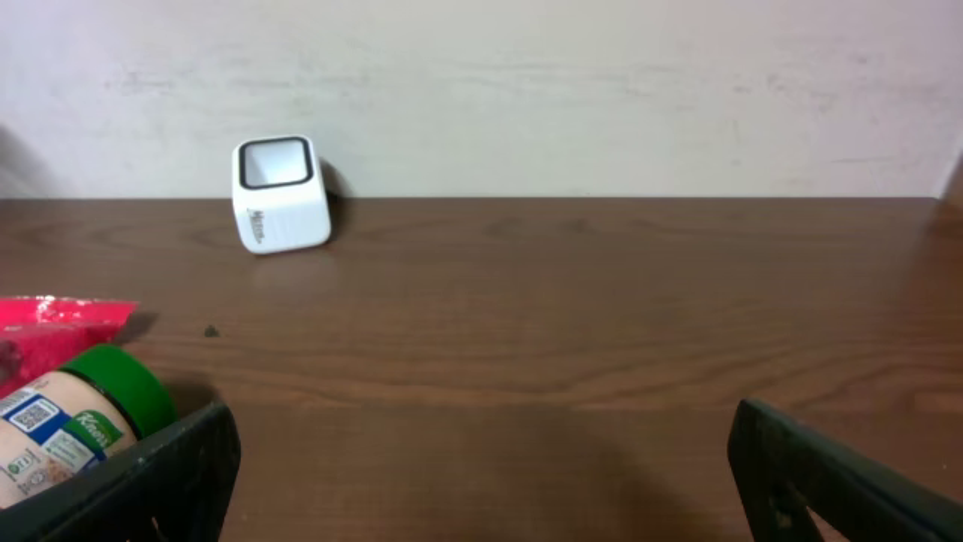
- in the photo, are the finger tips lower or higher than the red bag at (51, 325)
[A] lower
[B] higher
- [A]
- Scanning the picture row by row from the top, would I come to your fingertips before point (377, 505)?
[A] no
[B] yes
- [B]
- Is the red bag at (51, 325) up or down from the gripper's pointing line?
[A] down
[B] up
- [A]
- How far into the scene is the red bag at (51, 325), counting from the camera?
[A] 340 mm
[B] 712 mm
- [A]
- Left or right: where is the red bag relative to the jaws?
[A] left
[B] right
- [A]
